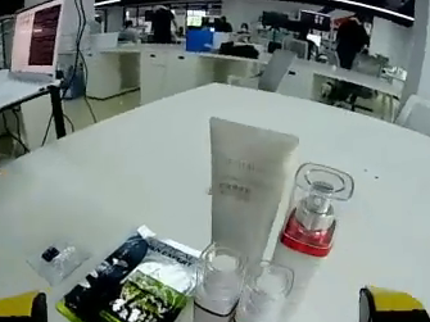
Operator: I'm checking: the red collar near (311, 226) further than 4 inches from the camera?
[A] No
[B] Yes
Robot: B
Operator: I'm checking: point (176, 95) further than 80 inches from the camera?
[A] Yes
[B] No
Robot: B
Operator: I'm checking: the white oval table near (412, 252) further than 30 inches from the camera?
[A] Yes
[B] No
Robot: B
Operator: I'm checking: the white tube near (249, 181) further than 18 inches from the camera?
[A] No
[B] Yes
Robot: A
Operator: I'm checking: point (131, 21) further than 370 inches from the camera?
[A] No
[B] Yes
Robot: A
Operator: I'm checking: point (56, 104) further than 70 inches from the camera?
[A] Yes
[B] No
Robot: B
